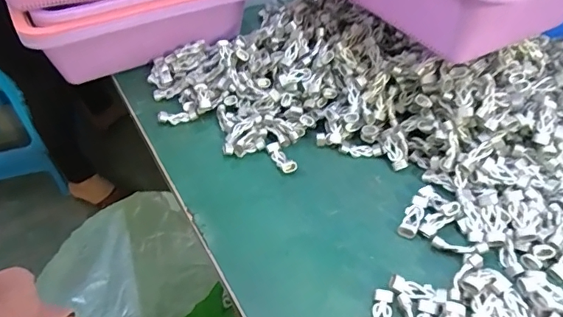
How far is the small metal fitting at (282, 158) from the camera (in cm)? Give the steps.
Endpoints: (268, 144), (293, 172)
Real size ≈ 3.9 cm
Apparent size = √((293 - 268)² + (172 - 144)²) = 38 px
Focal length ≈ 460 px
Distance = focal length · real size / apparent size = 460 · 3.9 / 38 = 47.2 cm
